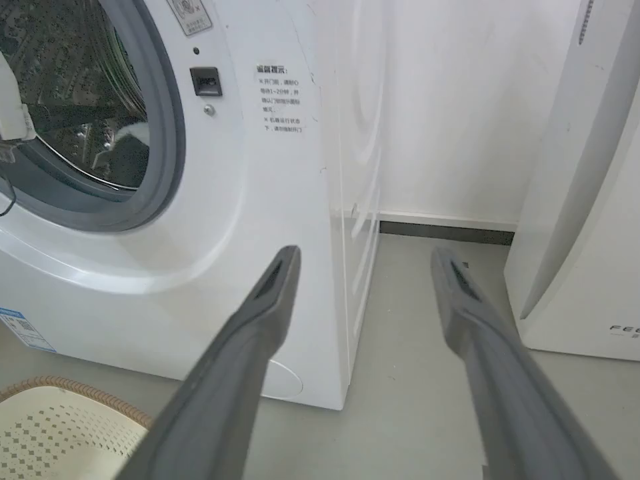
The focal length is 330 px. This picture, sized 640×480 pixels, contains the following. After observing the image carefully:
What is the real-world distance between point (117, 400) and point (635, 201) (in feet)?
2.185

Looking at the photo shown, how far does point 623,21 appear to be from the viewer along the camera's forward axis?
299mm

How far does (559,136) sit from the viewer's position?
0.454 meters

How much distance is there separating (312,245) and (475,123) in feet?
1.843

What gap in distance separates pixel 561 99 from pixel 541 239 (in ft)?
0.715

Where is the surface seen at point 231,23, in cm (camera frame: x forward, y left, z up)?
(22.5, 5.9, 14.6)

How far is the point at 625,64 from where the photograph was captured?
311 millimetres

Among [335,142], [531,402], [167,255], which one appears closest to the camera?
[531,402]

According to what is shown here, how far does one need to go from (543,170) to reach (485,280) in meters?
0.305

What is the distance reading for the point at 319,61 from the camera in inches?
8.93

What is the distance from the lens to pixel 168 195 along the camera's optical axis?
36.0cm

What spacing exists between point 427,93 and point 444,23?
0.131 m

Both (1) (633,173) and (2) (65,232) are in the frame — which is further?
(2) (65,232)

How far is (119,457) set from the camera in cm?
50.0

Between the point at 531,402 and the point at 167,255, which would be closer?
the point at 531,402

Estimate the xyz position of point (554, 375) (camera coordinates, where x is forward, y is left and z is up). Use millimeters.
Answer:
(529, -412, -239)

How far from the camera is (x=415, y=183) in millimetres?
808

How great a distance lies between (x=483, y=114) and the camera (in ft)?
2.176

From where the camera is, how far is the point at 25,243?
480 mm

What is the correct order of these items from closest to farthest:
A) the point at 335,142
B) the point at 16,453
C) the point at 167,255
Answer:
the point at 335,142 → the point at 167,255 → the point at 16,453

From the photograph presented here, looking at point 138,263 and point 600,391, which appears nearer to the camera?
point 138,263

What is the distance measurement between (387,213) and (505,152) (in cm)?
32.5

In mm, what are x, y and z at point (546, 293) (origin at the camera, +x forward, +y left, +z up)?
(494, -369, -88)
